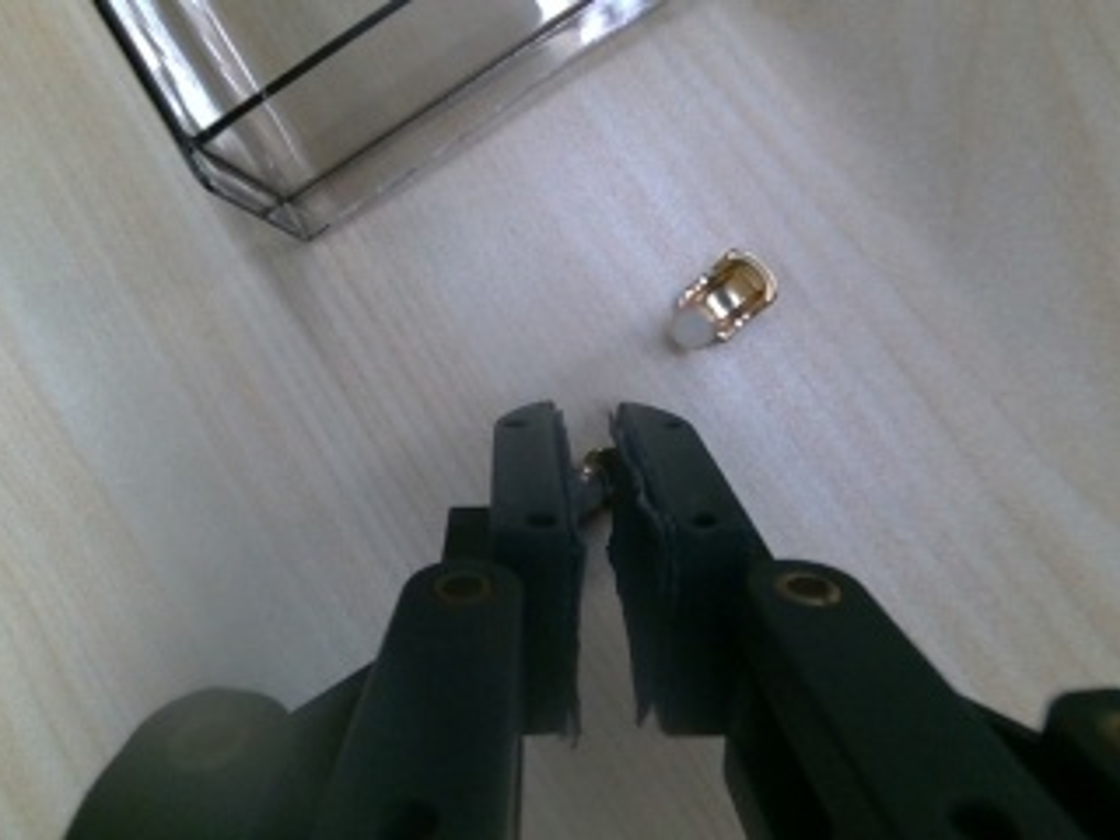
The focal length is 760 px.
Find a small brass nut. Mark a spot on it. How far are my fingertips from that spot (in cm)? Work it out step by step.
Where the fingertips would meet: at (580, 463), depth ≈ 11.2 cm
Small brass nut: at (736, 288), depth ≈ 10.8 cm
Ahead = object depth − fingertip depth = 10.8 − 11.2 = -0.4 cm
Right of the fingertips ≈ 2.2 cm
Down from the fingertips ≈ -2.5 cm
Distance = √(ahead² + right² + down²) = √((-0.4)² + 2.2² + (-2.5)²) = 3.4 cm
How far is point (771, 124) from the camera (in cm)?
11.1
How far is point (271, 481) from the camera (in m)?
0.116
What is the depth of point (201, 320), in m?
0.116
